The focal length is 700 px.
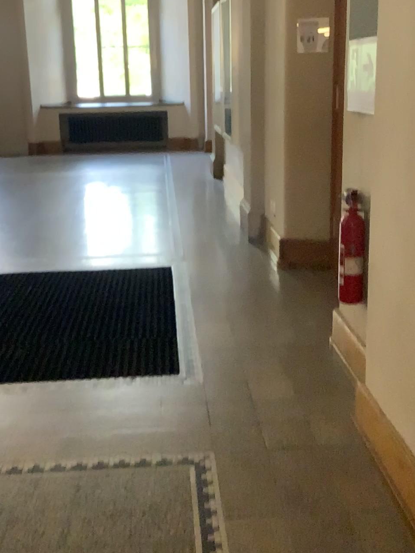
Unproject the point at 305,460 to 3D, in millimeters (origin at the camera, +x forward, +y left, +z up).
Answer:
(2614, -358, -673)

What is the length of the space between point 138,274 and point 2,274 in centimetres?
97

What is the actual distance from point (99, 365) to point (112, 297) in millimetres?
999

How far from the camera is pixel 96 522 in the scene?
2.28 m

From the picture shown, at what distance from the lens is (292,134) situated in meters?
4.81

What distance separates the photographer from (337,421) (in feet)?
9.50

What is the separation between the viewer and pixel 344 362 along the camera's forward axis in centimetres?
336

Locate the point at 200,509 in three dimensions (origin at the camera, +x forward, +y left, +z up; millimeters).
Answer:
(2349, 22, -765)

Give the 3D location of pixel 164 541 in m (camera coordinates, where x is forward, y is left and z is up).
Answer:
(2.19, 0.13, -0.81)

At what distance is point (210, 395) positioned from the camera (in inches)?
123

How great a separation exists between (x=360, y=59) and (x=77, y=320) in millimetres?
2139

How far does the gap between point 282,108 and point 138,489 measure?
10.00ft

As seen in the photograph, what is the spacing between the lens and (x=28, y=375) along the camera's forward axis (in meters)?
3.34

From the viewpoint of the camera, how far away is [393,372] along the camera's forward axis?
95.9 inches

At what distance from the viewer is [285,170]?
482 centimetres

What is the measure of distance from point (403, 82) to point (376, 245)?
681 mm

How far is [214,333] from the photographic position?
12.5ft
